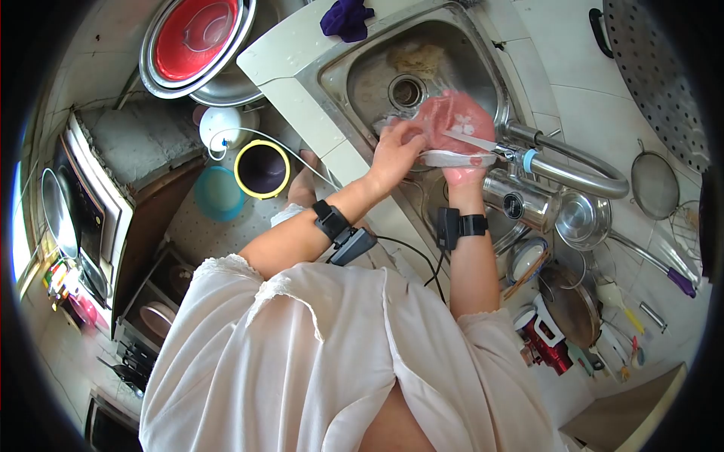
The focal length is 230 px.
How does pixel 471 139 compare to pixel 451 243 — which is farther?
pixel 451 243

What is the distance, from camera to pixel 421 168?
50.2 centimetres

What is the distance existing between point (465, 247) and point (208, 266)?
0.384 meters

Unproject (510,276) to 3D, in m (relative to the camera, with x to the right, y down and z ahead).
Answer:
(0.471, 0.164, 0.640)

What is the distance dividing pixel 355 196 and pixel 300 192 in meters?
0.480

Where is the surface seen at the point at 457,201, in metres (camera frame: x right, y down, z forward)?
(0.159, -0.043, 0.384)

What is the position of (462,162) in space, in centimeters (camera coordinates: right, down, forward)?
(16.4, -10.9, 36.2)

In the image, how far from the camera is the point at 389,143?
13.86 inches

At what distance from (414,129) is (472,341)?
35.0 centimetres

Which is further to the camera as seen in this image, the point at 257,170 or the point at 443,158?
the point at 257,170

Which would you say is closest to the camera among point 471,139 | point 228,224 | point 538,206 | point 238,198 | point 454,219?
point 538,206

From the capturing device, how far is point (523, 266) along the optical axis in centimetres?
65.2

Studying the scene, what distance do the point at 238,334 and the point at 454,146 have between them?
415 millimetres

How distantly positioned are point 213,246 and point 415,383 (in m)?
1.588

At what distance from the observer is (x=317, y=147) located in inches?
16.50

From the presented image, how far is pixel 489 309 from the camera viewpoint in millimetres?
318

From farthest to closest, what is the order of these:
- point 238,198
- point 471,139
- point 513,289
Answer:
1. point 238,198
2. point 513,289
3. point 471,139

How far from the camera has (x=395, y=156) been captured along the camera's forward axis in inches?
13.06

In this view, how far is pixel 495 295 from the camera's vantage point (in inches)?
13.24

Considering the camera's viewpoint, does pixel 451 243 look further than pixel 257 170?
No

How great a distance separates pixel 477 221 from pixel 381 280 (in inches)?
7.67

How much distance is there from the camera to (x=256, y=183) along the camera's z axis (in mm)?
1140

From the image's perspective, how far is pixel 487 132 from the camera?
36.0 cm
